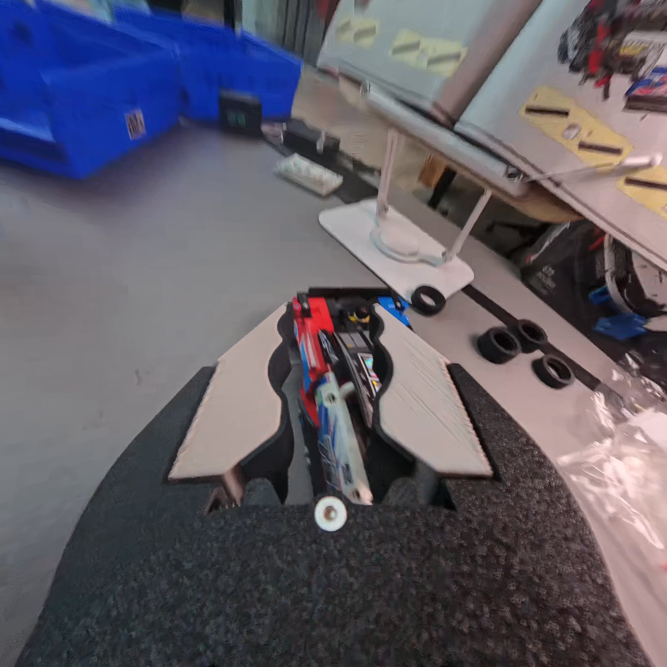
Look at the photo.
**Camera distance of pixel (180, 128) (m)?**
It's 0.494 metres away.

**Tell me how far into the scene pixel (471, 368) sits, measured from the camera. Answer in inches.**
That's 12.6 inches.

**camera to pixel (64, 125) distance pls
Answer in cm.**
Roughly 29.9 centimetres from the viewpoint.

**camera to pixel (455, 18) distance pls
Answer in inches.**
That's 9.9 inches.

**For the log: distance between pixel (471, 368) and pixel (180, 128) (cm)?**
roughly 61.3 centimetres

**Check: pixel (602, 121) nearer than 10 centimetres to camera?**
nope

